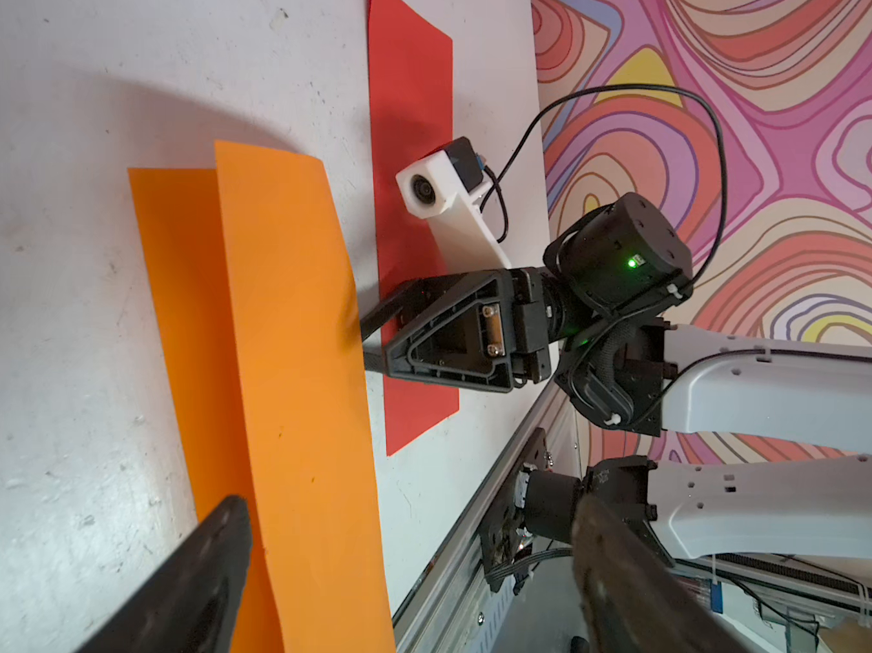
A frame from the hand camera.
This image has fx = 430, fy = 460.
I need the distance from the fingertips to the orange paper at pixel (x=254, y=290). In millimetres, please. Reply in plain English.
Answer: The gap from the gripper tips to the orange paper at pixel (x=254, y=290) is around 101 millimeters.
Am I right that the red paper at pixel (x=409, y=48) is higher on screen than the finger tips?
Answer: Yes.
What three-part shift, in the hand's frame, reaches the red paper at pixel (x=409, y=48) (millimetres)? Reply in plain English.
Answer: The end effector reaches the red paper at pixel (x=409, y=48) with its fingertips after moving 4 millimeters right, 83 millimeters up and 302 millimeters forward.
